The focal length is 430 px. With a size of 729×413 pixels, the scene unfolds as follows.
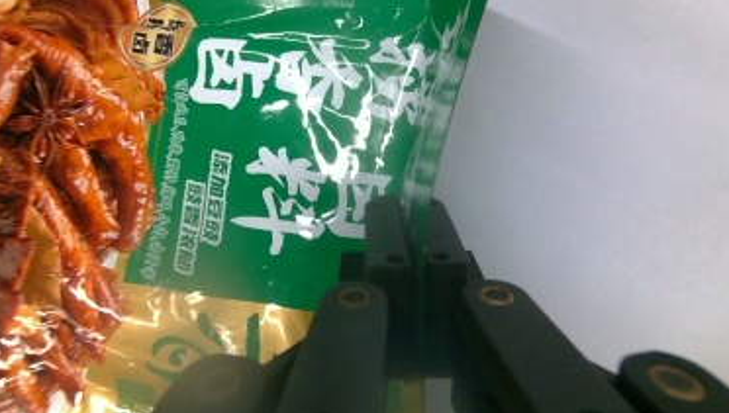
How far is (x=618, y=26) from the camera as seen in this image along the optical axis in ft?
0.409

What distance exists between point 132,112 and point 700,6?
173 millimetres

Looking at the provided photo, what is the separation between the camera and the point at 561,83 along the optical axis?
0.125 m

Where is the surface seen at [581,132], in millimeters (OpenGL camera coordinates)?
(63, 22, -123)

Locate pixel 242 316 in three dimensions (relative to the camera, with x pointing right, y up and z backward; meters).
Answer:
(-0.035, -0.031, -0.122)

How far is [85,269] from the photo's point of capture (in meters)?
0.129

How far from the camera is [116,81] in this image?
135mm

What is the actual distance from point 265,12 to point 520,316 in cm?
11.3

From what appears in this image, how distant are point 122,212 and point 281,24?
7.5 centimetres

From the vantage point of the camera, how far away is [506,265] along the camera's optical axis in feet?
0.403

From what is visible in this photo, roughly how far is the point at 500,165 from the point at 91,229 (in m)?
0.126

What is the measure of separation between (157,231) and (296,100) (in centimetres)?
5.7

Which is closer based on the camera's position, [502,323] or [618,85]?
[502,323]

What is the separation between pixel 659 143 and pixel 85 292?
174 millimetres

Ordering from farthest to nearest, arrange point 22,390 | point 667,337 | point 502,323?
point 22,390 → point 667,337 → point 502,323

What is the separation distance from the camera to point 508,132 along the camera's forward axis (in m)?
0.126

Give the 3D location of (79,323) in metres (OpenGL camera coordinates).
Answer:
(-0.087, -0.036, -0.129)

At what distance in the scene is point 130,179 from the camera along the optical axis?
0.130m

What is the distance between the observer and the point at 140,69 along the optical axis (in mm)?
134

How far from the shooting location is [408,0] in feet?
0.406

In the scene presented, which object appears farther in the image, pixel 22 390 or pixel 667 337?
pixel 22 390

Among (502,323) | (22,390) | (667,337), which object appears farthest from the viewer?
(22,390)

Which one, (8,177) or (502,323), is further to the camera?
(8,177)
